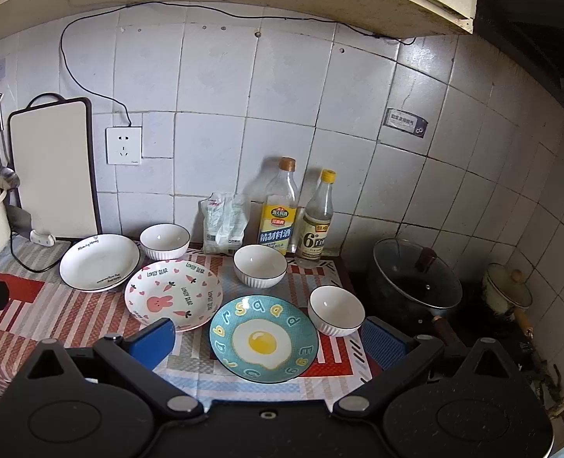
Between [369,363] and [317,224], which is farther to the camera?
[317,224]

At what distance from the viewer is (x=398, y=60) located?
1.738 feet

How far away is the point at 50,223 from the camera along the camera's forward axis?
0.59m

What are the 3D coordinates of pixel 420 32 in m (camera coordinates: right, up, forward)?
(0.242, 0.345, 0.374)

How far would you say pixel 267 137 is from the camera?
2.004 ft

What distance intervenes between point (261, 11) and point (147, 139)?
36.7 centimetres

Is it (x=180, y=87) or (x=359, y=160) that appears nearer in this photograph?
(x=180, y=87)

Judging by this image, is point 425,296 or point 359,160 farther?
point 359,160

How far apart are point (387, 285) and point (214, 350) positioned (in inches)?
14.67

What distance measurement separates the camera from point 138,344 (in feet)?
0.31

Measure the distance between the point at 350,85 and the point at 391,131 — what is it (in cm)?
14.9

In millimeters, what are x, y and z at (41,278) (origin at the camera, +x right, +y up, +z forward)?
(-564, -101, 501)

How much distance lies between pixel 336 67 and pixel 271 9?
7.18 inches

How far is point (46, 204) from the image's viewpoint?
22.36 inches

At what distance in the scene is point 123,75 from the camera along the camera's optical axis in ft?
1.60

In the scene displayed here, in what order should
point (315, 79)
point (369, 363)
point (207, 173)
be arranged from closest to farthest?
point (369, 363)
point (315, 79)
point (207, 173)

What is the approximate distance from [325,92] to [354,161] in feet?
0.58

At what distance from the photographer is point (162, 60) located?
19.20 inches

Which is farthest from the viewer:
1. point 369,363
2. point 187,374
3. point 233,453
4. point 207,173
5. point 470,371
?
point 207,173

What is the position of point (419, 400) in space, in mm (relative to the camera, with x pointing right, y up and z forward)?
(32, -38, 52)

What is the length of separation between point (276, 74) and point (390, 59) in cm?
25.6

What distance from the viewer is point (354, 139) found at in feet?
2.06

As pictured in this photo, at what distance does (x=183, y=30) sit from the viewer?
45.8cm
